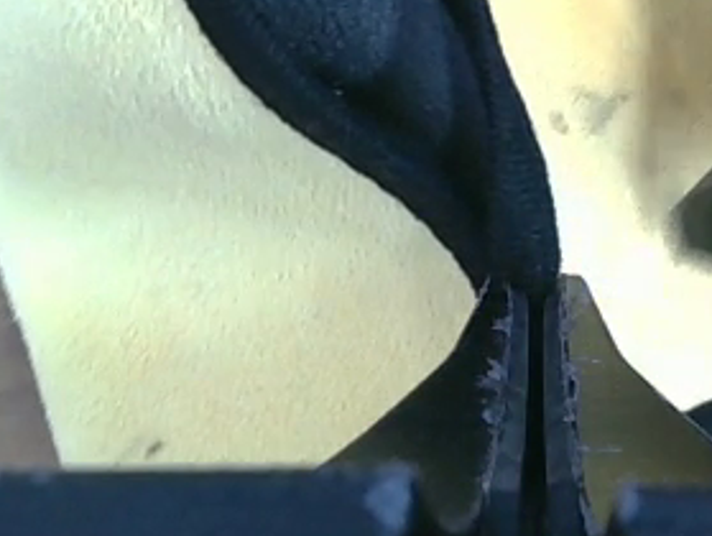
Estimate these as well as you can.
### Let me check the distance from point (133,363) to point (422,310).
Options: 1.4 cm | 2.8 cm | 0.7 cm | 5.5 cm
5.5 cm

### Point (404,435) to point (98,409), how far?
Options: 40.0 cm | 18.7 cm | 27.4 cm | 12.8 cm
12.8 cm

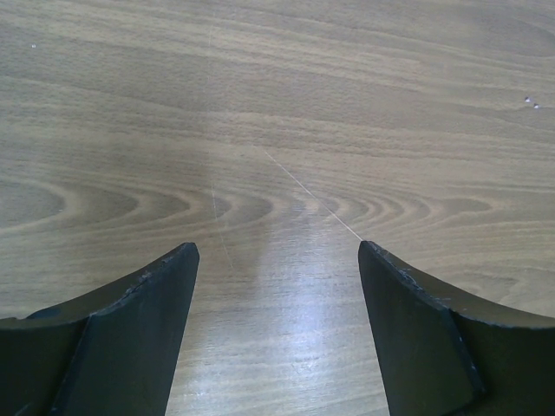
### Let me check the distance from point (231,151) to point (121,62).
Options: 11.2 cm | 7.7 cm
7.7 cm

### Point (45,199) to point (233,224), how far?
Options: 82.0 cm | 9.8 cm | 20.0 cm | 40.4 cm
9.8 cm

